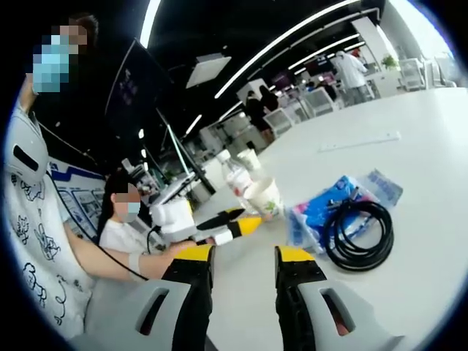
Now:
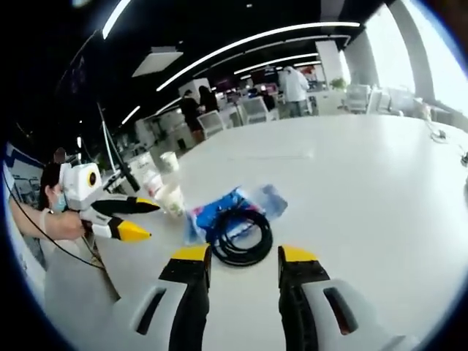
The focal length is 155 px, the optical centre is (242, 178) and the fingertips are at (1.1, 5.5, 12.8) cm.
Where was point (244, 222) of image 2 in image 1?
[360, 216]
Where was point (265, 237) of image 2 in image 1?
[389, 232]
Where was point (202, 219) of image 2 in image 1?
[313, 217]
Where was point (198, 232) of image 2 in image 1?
[308, 232]
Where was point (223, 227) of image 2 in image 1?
[339, 224]
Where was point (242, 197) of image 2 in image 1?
[356, 187]
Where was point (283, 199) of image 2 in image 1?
[397, 185]
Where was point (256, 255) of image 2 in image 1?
[380, 255]
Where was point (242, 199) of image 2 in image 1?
[356, 189]
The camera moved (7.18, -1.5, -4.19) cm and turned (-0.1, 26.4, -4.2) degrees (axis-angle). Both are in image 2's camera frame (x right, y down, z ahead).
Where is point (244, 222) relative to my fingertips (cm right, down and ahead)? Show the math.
Same point in image 1: (360, 216)
Lens distortion: too large to triangulate
Estimated depth ≈ 27.9 cm
Right of the camera ≈ 0.4 cm
Down from the camera ≈ 8.2 cm
From the fingertips = (right, down, depth) - fingertips = (0.4, 8.2, 27.9) - (1.1, 5.5, 12.8) = (-0.7, 2.7, 15.1) cm
Between the fingers? no
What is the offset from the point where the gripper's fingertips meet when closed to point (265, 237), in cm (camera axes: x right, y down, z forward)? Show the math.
Same point in image 1: (389, 232)
Lens distortion: too large to triangulate
Estimated depth ≈ 23.6 cm
Right of the camera ≈ 3.7 cm
Down from the camera ≈ 9.5 cm
From the fingertips = (right, down, depth) - fingertips = (3.7, 9.5, 23.6) - (1.1, 5.5, 12.8) = (2.6, 4.0, 10.8) cm
Between the fingers? no
